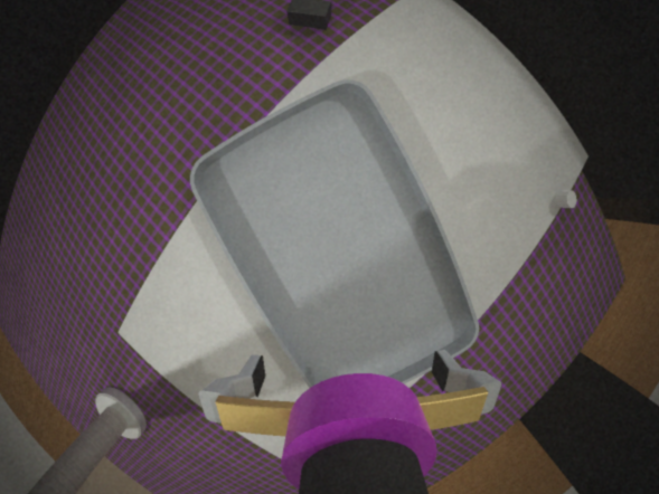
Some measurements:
What's the depth of the tray near (337, 238) in this frame? Roughly is fine.
Answer: roughly 26 cm
9 cm — is the block near (309, 12) closer than that to the camera?
Answer: no
I want to know how far the cap near (565, 199) is from the camera. Roughly is fine.
Answer: roughly 24 cm
Pixel (405, 312) — depth? Roughly is fine.
Answer: roughly 27 cm
